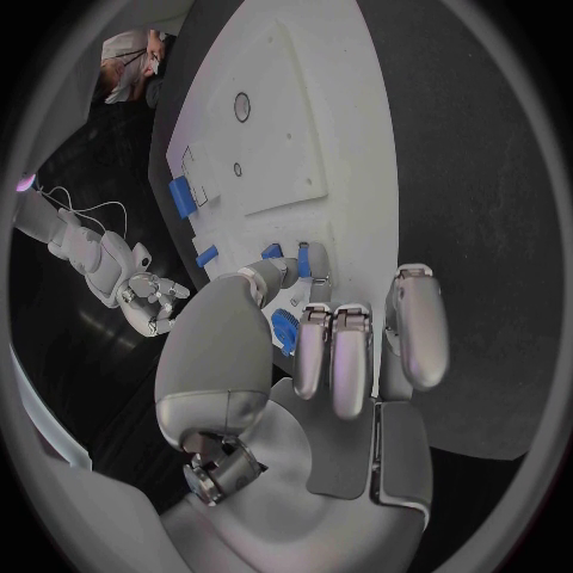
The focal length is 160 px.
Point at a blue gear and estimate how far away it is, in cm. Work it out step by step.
Position in the image: (285, 327)
Opposite edges: (284, 310), (284, 355)
Apparent size = 355 − 310 = 45 px
Physical size ≈ 6.7 cm
Distance = focal length × physical size ÷ apparent size = 160 × 6.7 ÷ 45 = 23.8 cm
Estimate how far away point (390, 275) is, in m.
0.109
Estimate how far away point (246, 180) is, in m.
0.142
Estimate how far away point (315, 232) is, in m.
0.124
